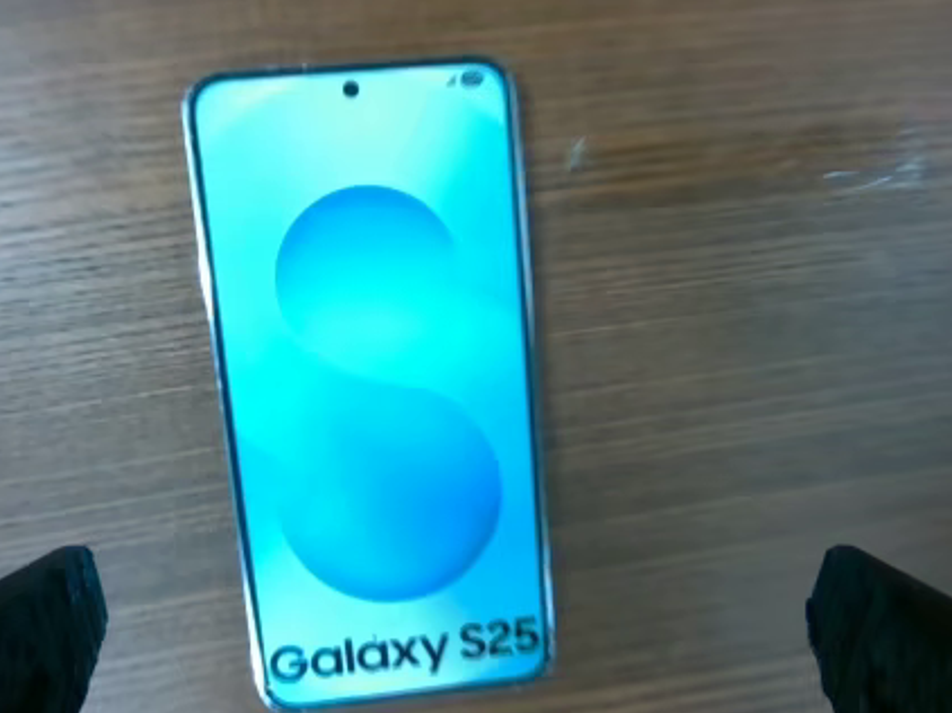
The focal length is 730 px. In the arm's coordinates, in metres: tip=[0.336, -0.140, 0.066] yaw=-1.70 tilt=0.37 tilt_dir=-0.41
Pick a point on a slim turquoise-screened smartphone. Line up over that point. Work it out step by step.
Slim turquoise-screened smartphone: pixel (366, 380)
Spot straight below the gripper: (424, 440)
Offset right in the picture ≈ -0.013 m
Offset up in the picture ≈ 0.014 m
Picture right, in the arm's axes = (cos(yaw), sin(yaw)) = (cos(-1.70), sin(-1.70)) = (-0.129, -0.992)
Picture up, in the arm's axes = (-sin(yaw), cos(yaw)) = (0.992, -0.129)
Move = offset right × picture right + offset up × picture up = -0.013 × (-0.129, -0.992) + 0.014 × (0.992, -0.129) = (0.016, 0.011) m
Target = tip + move = (0.336, -0.140) + (0.016, 0.011) = (0.352, -0.129) m
Length of the move = √(0.016² + 0.011²) = 0.019 m
Already lined up (within 0.02 m)? 0.019 < 0.02, so yes
